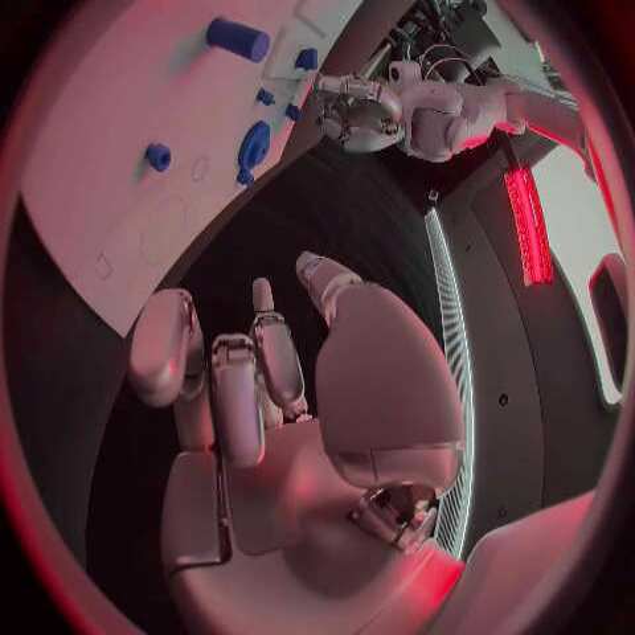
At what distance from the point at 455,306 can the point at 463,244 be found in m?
0.622

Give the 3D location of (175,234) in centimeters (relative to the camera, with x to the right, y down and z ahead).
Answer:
(-15.5, -7.5, 15.8)

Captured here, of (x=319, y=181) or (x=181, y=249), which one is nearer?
(x=181, y=249)

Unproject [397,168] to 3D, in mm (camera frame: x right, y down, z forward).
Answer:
(1158, -1615, 1926)

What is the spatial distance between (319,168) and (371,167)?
896 mm

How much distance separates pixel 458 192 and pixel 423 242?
90.2cm

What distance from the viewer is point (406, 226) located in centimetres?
158.9

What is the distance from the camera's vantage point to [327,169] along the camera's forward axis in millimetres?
1162

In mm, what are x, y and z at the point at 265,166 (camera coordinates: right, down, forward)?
(-92, -238, 295)

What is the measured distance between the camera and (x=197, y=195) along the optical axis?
0.161 m

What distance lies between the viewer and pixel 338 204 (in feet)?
3.569

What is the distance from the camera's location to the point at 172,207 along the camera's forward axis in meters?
0.131

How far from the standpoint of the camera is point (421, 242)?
169.8 centimetres

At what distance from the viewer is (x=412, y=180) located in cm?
194.8

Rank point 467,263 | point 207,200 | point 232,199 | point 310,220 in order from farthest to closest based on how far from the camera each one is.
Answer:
point 467,263
point 310,220
point 232,199
point 207,200

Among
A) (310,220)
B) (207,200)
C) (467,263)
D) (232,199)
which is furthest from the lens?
(467,263)

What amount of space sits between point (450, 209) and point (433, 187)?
1.271ft

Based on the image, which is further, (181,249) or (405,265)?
(405,265)

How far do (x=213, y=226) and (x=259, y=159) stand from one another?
122 mm

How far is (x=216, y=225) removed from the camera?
27.2 centimetres

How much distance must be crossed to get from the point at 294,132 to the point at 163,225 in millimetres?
346

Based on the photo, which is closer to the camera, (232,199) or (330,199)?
(232,199)

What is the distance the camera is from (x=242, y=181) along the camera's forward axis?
229mm
